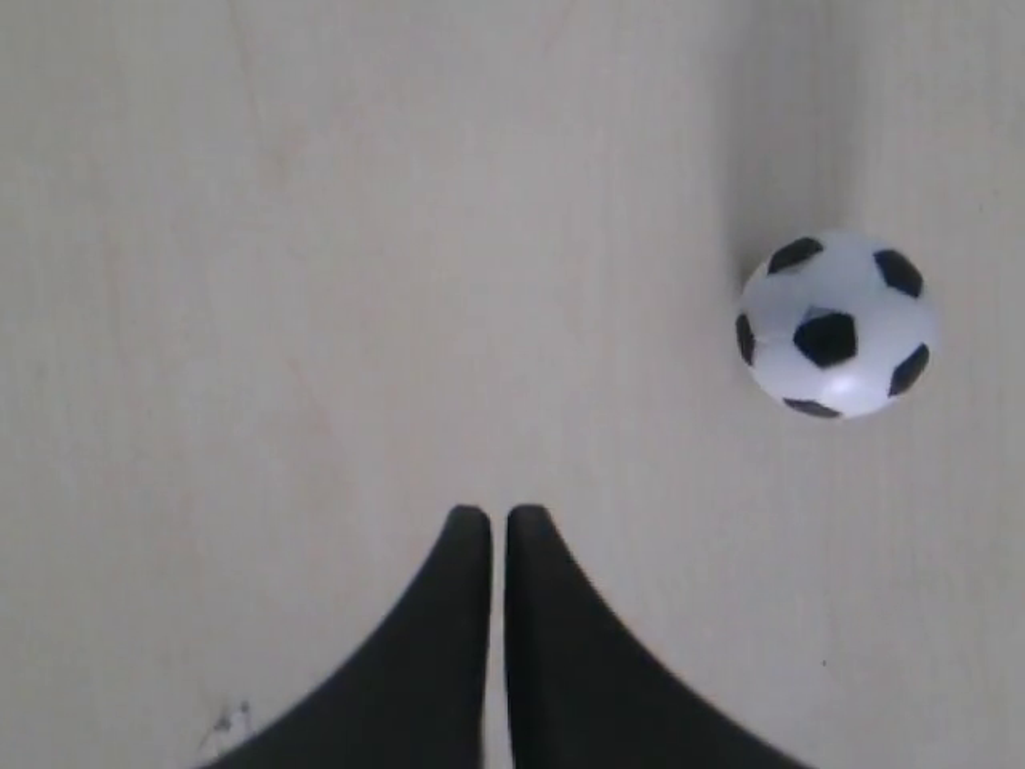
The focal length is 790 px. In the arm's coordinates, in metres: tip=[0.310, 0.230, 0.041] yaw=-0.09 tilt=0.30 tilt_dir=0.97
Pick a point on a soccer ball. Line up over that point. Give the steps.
Soccer ball: at (836, 326)
Where the gripper would land: (470, 480)
Offset right in the picture ≈ 0.060 m
Offset up in the picture ≈ 0.036 m
Picture right, in the arm's axes = (cos(yaw), sin(yaw)) = (cos(-0.09), sin(-0.09)) = (0.996, -0.090)
Picture up, in the arm's axes = (-sin(yaw), cos(yaw)) = (0.090, 0.996)
Move = offset right * picture right + offset up * picture up = 0.060 * (0.996, -0.090) + 0.036 * (0.090, 0.996) = (0.063, 0.030) m
New position = tip + move = (0.310, 0.230) + (0.063, 0.030) = (0.373, 0.260) m
Length of the move = sqrt(0.063^2 + 0.030^2) = 0.070 m
Lined up before moving (within 0.02 m)? 0.070 >= 0.02, so no
